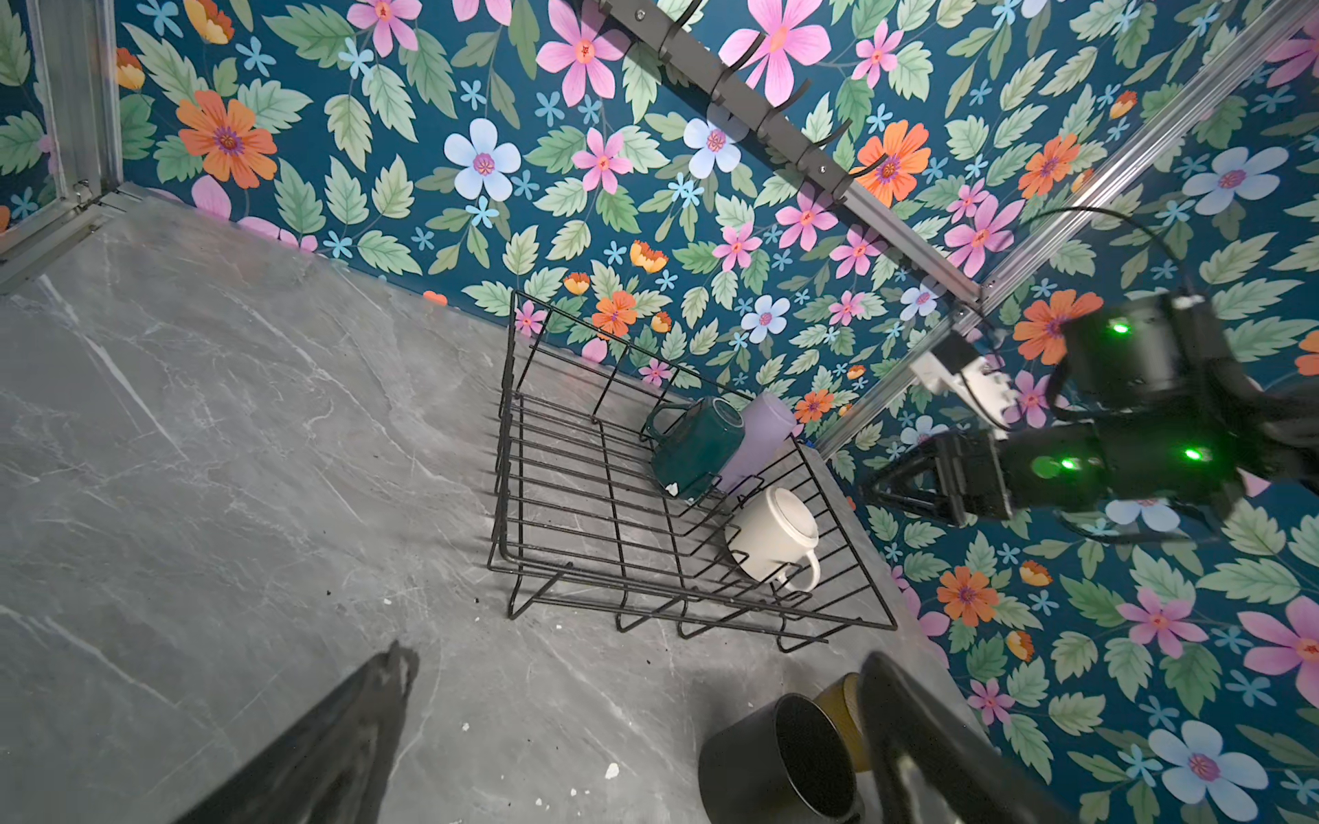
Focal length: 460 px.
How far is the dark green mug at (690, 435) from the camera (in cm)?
55.9
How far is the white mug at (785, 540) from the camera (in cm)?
54.7
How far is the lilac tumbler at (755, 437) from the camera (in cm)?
60.1
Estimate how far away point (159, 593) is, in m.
0.29
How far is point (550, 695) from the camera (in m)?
0.37
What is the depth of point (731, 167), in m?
0.63
